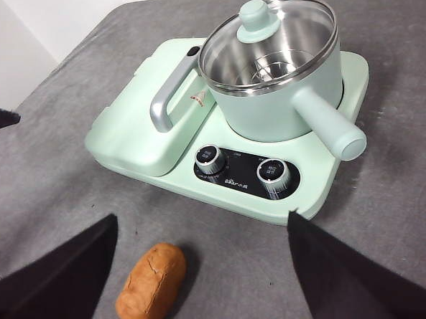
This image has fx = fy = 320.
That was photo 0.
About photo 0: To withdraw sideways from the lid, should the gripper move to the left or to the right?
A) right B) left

B

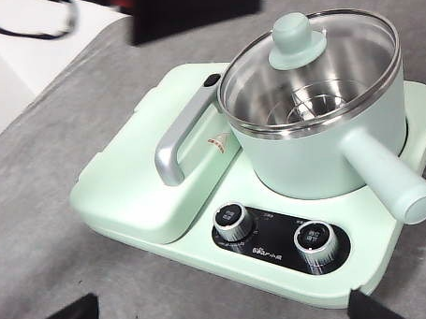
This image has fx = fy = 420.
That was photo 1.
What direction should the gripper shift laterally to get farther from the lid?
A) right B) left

B

